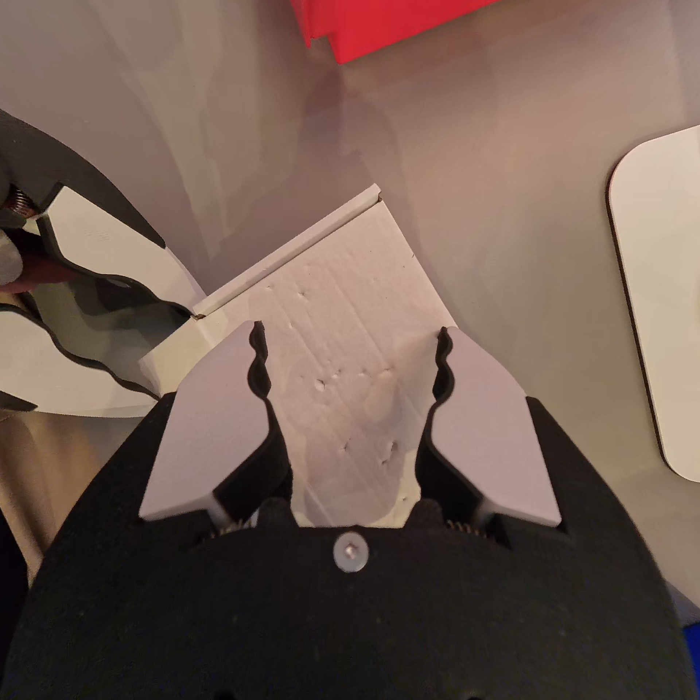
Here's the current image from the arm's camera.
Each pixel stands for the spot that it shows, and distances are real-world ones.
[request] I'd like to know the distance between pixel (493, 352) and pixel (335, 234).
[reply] roughly 0.130 meters
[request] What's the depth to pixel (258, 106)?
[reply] roughly 0.180 meters
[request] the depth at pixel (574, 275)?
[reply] roughly 0.191 meters
